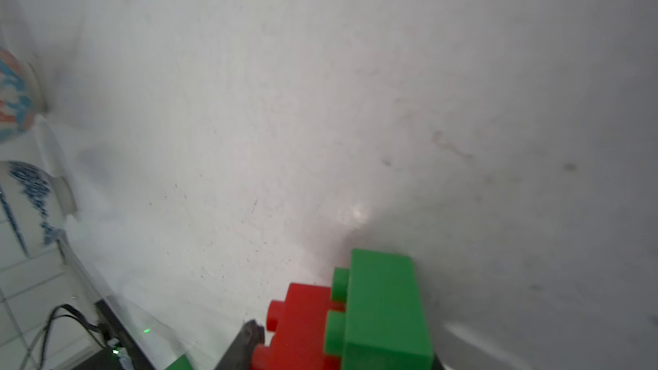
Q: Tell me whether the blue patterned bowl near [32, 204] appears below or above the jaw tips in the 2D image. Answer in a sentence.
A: The blue patterned bowl near [32, 204] appears above the jaw tips in the 2D image.
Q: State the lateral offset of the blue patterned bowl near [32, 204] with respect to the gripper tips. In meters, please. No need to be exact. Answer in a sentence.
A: The lateral move that lines the hand up with the blue patterned bowl near [32, 204] is 0.36 m left.
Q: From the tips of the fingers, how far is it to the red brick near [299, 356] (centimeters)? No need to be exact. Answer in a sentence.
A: The straight-line distance between the gripper tips and the red brick near [299, 356] is 3 cm.
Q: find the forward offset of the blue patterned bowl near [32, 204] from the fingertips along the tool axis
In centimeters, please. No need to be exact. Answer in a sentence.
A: Measured along the approach axis, the fingertips are short of the blue patterned bowl near [32, 204] by 21 cm.
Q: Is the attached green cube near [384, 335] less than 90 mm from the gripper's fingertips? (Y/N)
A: Y
